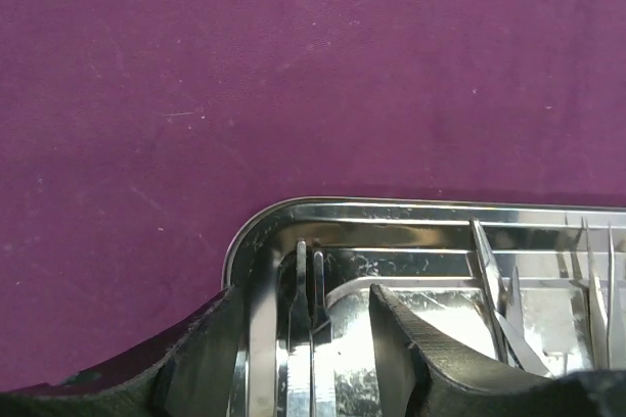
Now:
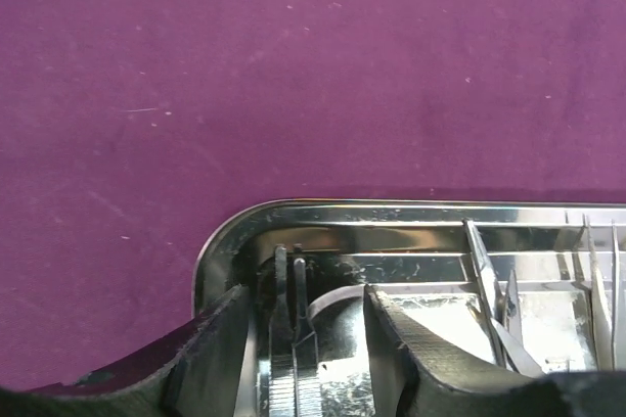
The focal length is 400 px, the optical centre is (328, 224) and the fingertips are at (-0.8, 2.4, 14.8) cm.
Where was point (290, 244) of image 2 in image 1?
[310, 238]
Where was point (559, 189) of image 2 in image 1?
[558, 193]
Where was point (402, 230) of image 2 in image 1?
[413, 228]
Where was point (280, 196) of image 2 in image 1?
[302, 194]
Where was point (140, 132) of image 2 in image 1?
[177, 134]
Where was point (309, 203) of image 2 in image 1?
[328, 201]
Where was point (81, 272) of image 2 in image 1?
[120, 259]
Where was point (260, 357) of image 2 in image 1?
[279, 342]
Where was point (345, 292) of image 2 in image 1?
[359, 284]
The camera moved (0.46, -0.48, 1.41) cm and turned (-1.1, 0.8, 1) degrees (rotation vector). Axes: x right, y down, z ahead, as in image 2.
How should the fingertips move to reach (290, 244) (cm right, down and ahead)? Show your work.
In image 1: (310, 238)
Lens distortion: small
Without the rotation = (310, 238) rotated by (1.1, -0.8, -1) degrees = (305, 231)
Parallax in x = 305 - 290 = 15 px
Pixels from centre = 305 - 328 = -23 px
Depth = (focal length · move right - pixels from centre · move ahead) / parallax = (400 · 0.46 - (-23) · 1.41) / 15 = (184 - (-32.43)) / 15 = 216.43 / 15 = 14.4 cm
Right of the camera = (x - centre x) · depth / focal length = (290 - 328) · 14.4 / 400 = -1.4 cm
Down from the camera = (y - centre y) · depth / focal length = (244 - 224) · 14.4 / 400 = 0.7 cm
From the fingertips = (right, down, depth) - fingertips = (-1.4, 0.7, 14.4) - (-0.8, 2.4, 14.8) = (-0.6, -1.7, -0.4) cm
Between the fingers? maybe
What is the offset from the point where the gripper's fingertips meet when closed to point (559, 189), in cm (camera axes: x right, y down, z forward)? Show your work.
In image 1: (558, 193)
Lens distortion: small
Without the rotation = (558, 193) rotated by (1.1, -0.8, -1) degrees = (550, 182)
Parallax in x = 550 - 559 = -9 px, too small to triangulate
Estimated depth ≈ 16.6 cm
Right of the camera = (x - centre x) · depth / focal length = (559 - 328) · 16.6 / 400 = 9.6 cm
Down from the camera = (y - centre y) · depth / focal length = (189 - 224) · 16.6 / 400 = -1.5 cm
From the fingertips = (right, down, depth) - fingertips = (9.6, -1.5, 16.6) - (-0.8, 2.4, 14.8) = (10.4, -3.9, 1.8) cm
Between the fingers? no
